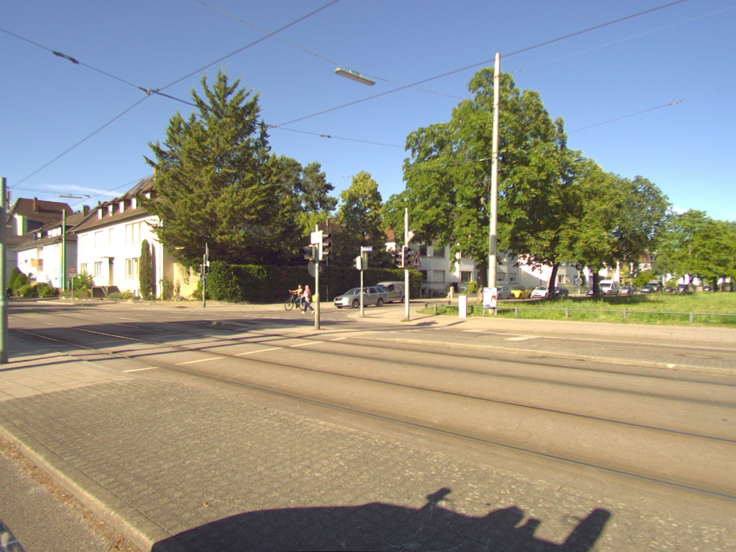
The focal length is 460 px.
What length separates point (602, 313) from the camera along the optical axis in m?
20.9

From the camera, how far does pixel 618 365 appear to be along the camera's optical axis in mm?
8313

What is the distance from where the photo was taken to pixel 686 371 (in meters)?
7.80

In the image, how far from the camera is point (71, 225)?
5885 centimetres

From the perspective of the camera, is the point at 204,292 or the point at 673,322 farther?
the point at 204,292

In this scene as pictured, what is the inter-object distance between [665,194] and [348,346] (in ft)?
132

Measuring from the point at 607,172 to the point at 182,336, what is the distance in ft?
74.6

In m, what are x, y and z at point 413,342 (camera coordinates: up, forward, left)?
(-1.54, 11.05, -1.06)

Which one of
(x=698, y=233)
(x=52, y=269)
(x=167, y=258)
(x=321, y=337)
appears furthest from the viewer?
(x=698, y=233)

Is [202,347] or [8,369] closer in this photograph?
[8,369]

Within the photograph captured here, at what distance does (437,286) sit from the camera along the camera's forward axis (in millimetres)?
56256

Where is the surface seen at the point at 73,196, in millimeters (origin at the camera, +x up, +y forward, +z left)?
(5864, 33257, 22323)

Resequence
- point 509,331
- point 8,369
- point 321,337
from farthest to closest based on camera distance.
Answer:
point 509,331 > point 321,337 > point 8,369

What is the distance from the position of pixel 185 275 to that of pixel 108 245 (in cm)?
1522

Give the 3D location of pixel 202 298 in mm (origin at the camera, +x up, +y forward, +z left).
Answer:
(-1611, 32565, 12073)

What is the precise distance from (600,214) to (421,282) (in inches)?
968

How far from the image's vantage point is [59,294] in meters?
54.9

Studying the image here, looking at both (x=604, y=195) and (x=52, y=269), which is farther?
(x=52, y=269)

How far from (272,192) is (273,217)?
145 inches

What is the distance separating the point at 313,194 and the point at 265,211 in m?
27.4

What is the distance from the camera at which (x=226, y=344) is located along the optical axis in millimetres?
11029

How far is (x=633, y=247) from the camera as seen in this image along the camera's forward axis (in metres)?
42.2

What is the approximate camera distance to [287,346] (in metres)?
10.6
